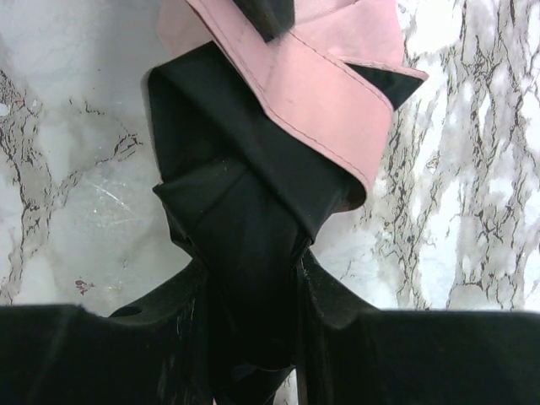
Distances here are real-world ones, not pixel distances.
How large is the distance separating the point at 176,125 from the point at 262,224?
0.112ft

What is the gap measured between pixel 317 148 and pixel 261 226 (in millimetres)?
27

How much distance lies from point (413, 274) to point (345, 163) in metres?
0.114

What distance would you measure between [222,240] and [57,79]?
110 millimetres

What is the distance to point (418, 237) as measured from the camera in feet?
0.588

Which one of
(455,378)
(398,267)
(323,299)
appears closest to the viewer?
(455,378)

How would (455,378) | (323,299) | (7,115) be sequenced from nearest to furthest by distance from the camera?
(455,378), (323,299), (7,115)

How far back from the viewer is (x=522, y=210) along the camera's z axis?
0.617ft

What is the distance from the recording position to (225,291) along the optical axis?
9.1cm

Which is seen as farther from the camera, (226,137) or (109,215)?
(109,215)

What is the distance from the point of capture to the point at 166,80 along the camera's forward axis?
0.076 m

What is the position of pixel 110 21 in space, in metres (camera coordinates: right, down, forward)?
(-0.067, -0.076, 0.137)

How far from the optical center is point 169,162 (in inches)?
3.28

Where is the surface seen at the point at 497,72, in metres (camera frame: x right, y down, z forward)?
(0.117, -0.069, 0.171)

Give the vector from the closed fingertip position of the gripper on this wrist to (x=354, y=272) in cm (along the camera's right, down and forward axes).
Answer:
(5.0, 1.7, 2.7)

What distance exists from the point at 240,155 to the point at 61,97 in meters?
0.103

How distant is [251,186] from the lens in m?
0.088

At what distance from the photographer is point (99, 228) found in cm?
15.0

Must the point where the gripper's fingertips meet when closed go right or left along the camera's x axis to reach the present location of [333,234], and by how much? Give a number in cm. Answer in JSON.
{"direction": "right", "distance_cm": 3.7}

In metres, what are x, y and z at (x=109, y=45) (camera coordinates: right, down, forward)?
(-0.069, -0.067, 0.138)

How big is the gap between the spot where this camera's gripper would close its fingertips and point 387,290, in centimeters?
8.2

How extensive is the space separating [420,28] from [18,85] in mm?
182

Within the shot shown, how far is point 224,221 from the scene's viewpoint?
0.087 m

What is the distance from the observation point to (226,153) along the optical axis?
0.085 metres

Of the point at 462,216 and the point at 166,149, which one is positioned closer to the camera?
the point at 166,149

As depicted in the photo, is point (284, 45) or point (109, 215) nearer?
point (284, 45)

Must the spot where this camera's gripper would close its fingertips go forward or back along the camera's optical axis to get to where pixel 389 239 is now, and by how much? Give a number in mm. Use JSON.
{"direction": "forward", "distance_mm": 27}
